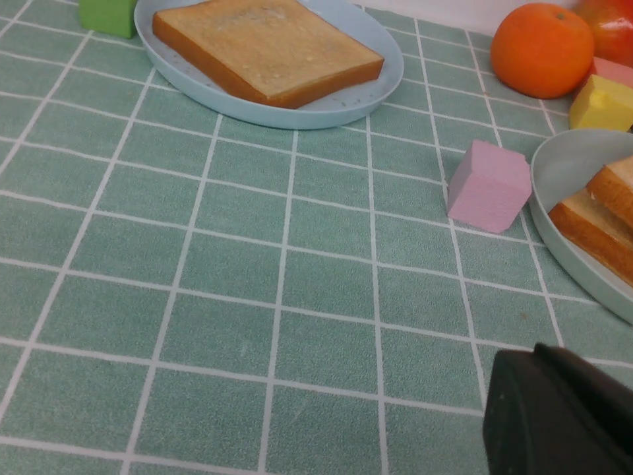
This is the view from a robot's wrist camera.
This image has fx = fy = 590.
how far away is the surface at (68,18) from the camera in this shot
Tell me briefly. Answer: 40.6 cm from the camera.
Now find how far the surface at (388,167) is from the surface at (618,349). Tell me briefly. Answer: I'd say 16.0 cm.
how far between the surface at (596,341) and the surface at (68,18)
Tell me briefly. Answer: Looks like 38.3 cm.
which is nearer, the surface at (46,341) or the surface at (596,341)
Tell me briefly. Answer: The surface at (46,341), it seems.
